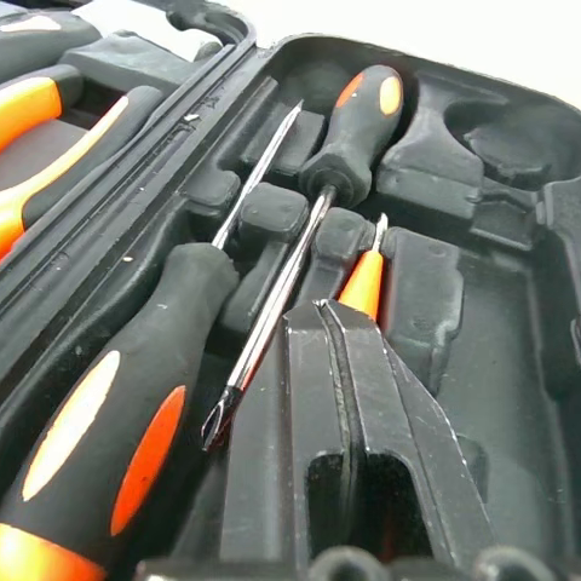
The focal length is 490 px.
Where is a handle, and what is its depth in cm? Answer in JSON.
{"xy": [73, 501], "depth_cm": 8.2}
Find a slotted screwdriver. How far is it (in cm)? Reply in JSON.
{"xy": [367, 111], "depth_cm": 17.8}
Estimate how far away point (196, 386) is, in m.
0.113
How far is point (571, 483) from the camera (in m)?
0.112
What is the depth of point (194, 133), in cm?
15.3
